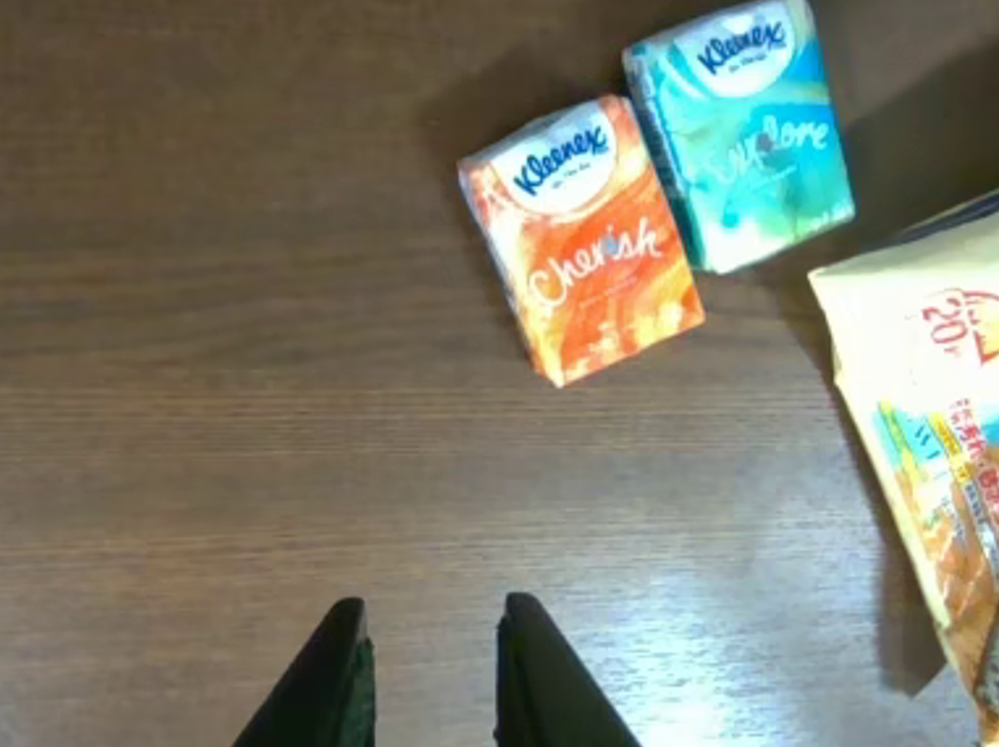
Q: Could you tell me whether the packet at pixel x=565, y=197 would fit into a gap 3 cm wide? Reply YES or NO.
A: NO
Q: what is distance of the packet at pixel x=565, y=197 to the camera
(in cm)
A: approx. 25.1 cm
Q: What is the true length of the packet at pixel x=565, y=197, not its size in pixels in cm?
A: approx. 7.7 cm
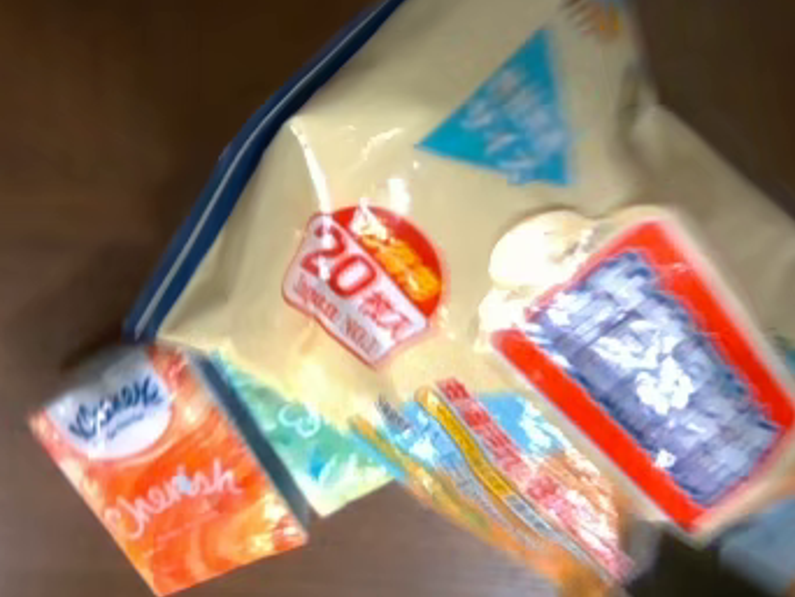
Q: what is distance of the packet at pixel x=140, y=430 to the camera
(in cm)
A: approx. 20.6 cm
